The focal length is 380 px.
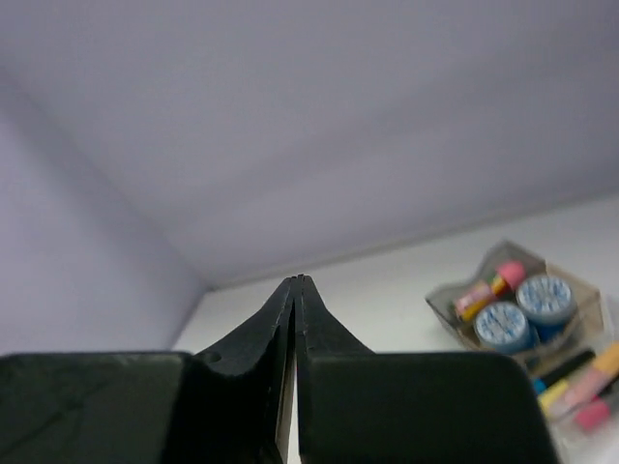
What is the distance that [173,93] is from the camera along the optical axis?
2.533 feet

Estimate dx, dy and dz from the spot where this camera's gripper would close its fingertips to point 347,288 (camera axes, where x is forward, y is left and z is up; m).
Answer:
(0.654, -0.081, -0.093)

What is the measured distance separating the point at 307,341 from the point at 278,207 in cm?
81.7

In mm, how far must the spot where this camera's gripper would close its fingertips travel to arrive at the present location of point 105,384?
118

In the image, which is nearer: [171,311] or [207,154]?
[207,154]

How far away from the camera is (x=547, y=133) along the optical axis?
621 millimetres

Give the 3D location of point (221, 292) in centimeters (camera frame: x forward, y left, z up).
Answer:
(108.2, 25.3, -16.3)

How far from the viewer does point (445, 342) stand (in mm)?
584

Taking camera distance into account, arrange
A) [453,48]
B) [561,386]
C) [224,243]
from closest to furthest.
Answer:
1. [561,386]
2. [453,48]
3. [224,243]

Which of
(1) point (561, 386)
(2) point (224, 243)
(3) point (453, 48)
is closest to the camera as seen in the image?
(1) point (561, 386)

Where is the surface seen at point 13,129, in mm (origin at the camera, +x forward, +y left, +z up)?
(818, 646, 230)

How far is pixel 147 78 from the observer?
2.513 ft

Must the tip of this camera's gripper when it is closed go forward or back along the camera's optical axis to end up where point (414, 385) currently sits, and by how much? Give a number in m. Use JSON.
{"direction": "back", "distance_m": 0.117}

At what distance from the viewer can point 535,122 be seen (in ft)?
2.016

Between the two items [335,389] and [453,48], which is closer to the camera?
[335,389]

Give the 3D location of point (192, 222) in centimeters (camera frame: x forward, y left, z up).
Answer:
(101.3, 31.4, 3.2)

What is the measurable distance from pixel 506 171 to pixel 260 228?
0.557m

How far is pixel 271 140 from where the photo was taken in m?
0.780

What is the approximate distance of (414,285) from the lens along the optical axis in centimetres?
70.9

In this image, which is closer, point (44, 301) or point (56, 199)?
point (44, 301)

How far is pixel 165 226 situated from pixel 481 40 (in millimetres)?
861

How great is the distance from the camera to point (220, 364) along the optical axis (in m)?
0.068

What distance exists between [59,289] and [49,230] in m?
0.132

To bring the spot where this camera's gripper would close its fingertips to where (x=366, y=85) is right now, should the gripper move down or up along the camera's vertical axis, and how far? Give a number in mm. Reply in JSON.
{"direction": "up", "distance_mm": 276}

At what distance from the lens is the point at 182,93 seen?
766 millimetres

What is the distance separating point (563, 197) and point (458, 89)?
0.279m

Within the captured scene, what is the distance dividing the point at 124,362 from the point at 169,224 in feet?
3.532
